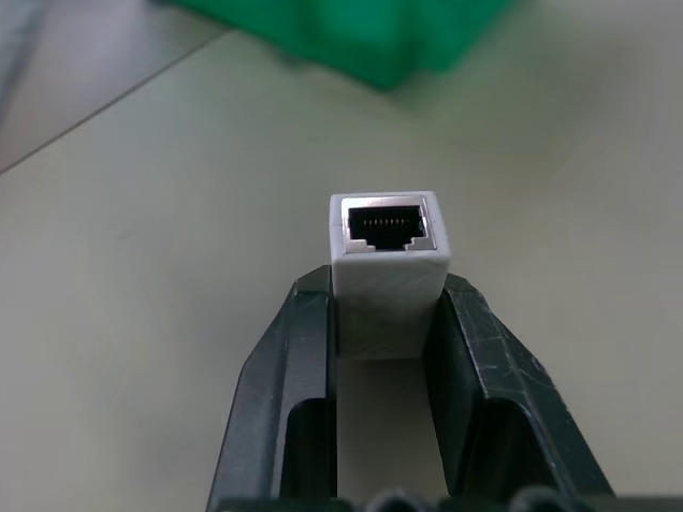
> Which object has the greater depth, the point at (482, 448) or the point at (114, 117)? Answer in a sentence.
From the camera's viewpoint, the farther of the point at (482, 448) and the point at (114, 117) is the point at (114, 117).
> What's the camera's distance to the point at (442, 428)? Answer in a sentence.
The image puts the point at (442, 428) at a depth of 2.8 inches.
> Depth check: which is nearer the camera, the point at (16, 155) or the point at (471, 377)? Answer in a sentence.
In the comparison between the point at (16, 155) and the point at (471, 377), the closer to the camera is the point at (471, 377).
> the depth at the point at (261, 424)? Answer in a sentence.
The distance from the camera to the point at (261, 424) is 2.3 inches.
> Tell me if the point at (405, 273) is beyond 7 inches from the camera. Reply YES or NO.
NO
